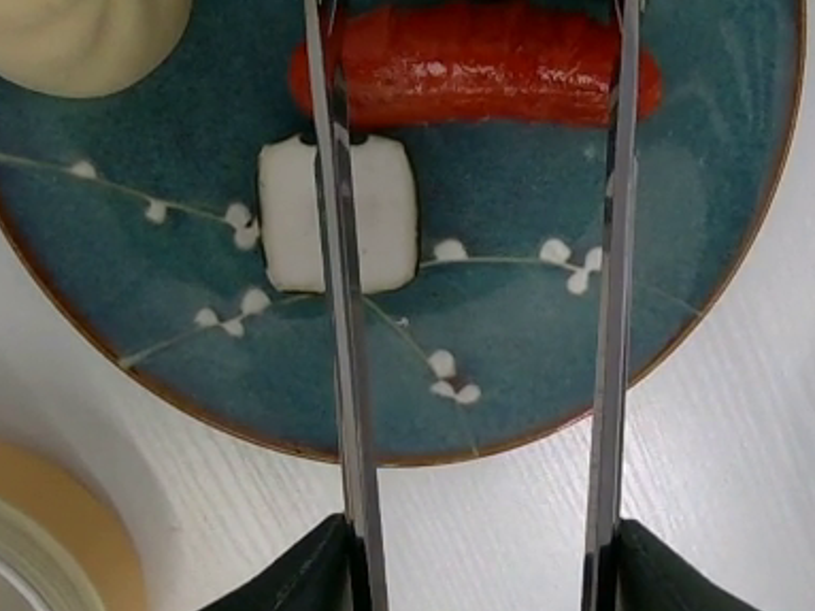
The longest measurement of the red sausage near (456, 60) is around seven centimetres.
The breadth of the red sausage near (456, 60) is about three centimetres.
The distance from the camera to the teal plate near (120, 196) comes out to twenty-two centimetres.
